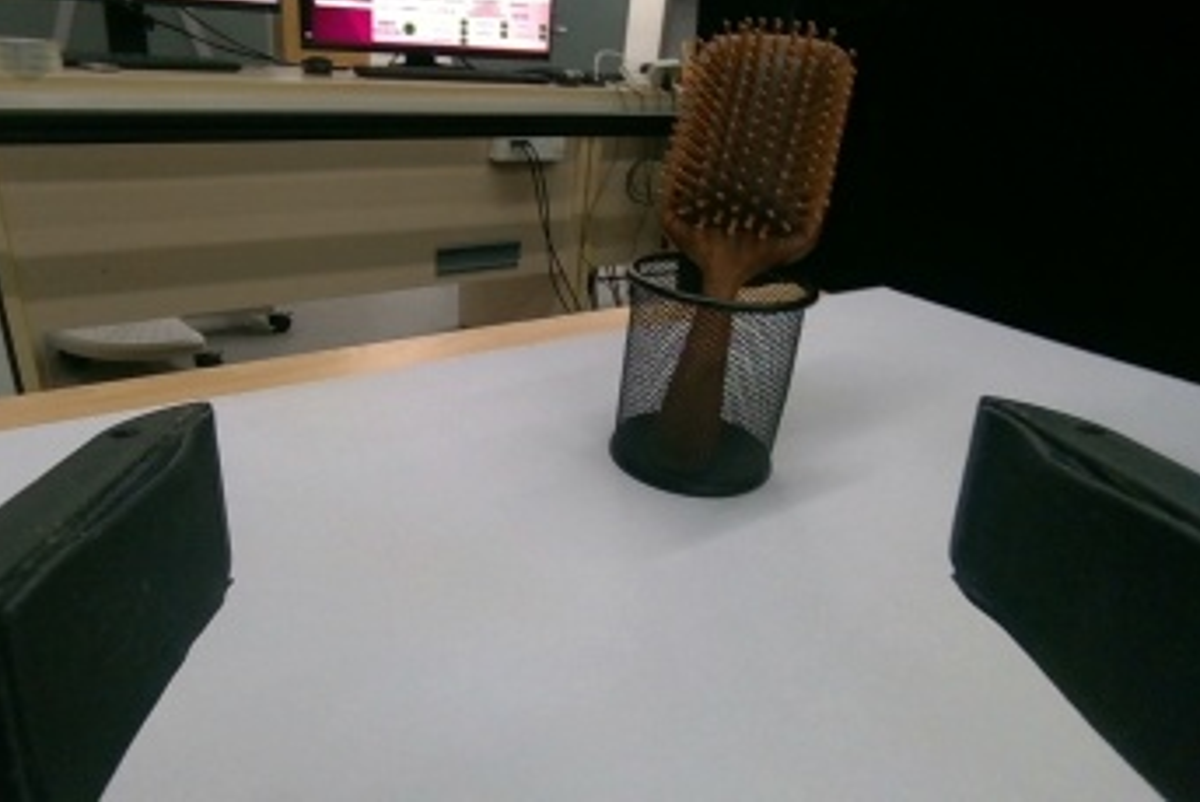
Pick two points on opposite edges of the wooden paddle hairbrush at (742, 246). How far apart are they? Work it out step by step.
True size: about 6.9 cm
Edge pixels: (662, 229), (799, 258)
Size in pixels = sqrt((799 - 662)^2 + (258 - 229)^2) = 140 px
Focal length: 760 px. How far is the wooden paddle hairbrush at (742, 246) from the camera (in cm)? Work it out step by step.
Depth = focal length * true size / size in pixels = 760 * 6.9 / 140 = 37.5 cm
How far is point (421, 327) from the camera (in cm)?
228.9
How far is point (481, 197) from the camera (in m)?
1.646
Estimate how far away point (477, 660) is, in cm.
25.8
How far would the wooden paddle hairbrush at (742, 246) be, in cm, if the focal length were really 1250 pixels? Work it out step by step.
Depth = focal length * true size / size in pixels = 1250 * 6.9 / 140 = 61.6 cm
